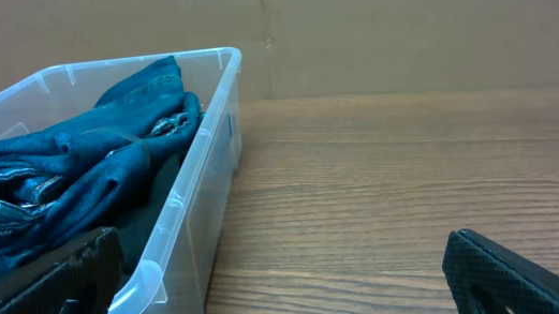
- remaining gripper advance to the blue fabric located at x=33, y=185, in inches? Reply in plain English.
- Counting only the direction the gripper points, the blue fabric located at x=33, y=185 is ahead of the jaw tips by 4.3 in.
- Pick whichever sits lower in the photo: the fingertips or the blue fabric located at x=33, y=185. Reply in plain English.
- The fingertips are lower in the photo.
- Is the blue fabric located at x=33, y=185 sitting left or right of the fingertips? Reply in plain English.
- To center on the blue fabric located at x=33, y=185, the arm must translate left.
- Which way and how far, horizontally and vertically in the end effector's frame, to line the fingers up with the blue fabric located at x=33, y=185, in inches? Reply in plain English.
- In the gripper's frame, pointing the fingers straight at the blue fabric located at x=33, y=185 calls for a shift of 6.3 in to the left and 2.3 in down.
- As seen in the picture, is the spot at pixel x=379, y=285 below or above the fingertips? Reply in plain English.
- The spot at pixel x=379, y=285 appears below the fingertips in the picture.
